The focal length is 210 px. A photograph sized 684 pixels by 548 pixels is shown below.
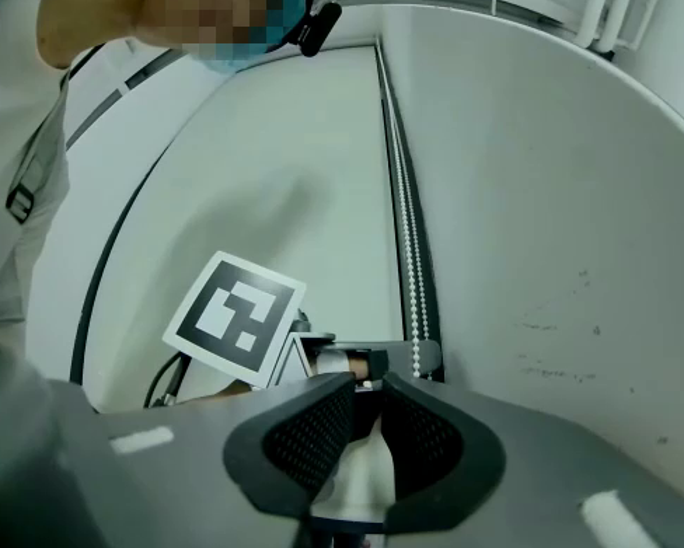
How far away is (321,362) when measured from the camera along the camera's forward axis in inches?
5.27

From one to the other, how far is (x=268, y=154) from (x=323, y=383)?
476 millimetres

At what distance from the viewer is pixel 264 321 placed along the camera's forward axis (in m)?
0.117

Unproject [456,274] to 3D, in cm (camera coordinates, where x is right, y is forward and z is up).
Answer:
(9.4, 15.8, 0.0)

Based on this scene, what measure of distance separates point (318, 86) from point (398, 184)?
0.547 metres

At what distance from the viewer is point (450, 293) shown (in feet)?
0.573

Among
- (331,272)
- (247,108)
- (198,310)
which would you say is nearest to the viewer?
(198,310)

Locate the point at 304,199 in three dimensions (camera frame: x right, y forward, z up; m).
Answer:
(-0.064, 0.349, 0.125)

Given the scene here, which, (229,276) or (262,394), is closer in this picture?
(262,394)

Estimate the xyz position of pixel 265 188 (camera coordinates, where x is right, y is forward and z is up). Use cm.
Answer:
(-14.5, 37.7, 15.8)

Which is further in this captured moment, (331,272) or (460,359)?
(331,272)

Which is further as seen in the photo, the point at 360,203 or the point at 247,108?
the point at 247,108

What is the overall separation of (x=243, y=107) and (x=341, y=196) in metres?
0.570

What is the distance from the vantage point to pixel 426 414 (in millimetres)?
67

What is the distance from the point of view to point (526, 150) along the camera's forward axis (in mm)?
66

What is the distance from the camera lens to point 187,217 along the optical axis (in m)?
0.387

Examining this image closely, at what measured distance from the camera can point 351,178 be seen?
356 mm

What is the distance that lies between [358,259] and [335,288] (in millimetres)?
50

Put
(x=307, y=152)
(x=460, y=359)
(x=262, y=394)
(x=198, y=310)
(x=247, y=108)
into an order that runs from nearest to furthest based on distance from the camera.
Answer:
(x=262, y=394) < (x=198, y=310) < (x=460, y=359) < (x=307, y=152) < (x=247, y=108)

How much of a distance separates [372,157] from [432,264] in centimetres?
25.8

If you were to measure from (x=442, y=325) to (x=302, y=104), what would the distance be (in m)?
0.647

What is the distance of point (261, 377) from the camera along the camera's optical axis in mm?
102

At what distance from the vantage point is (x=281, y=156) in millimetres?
412
